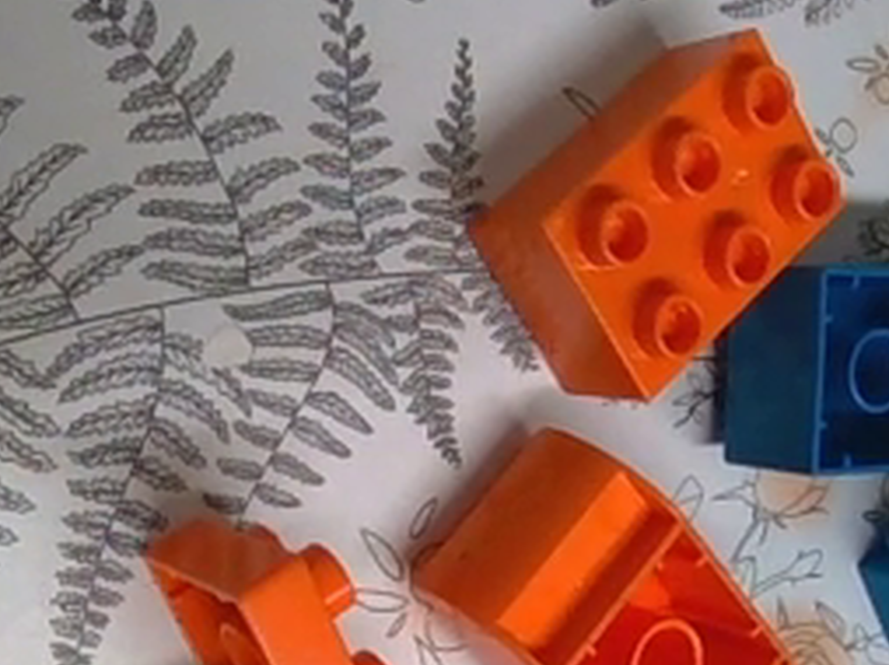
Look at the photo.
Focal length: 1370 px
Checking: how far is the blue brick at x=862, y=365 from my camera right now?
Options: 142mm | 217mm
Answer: 217mm
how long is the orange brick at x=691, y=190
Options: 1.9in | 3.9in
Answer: 1.9in
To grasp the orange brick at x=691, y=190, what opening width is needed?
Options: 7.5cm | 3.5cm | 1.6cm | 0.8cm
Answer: 3.5cm
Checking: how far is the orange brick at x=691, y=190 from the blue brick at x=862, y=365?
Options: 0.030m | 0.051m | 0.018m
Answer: 0.051m
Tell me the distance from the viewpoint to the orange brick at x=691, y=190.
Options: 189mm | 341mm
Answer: 189mm
